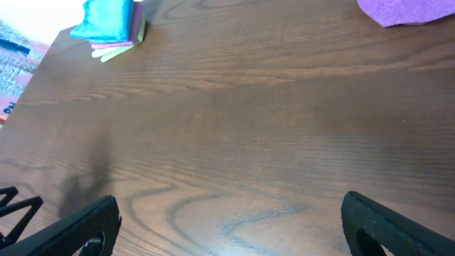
**Question:** Work out how much the end effector should move sideways and vertically to point at the purple cloth at (392, 13). [cm] Reply in plain English.
**Answer:** Just 21.7 centimeters to the right and 8.3 centimeters up.

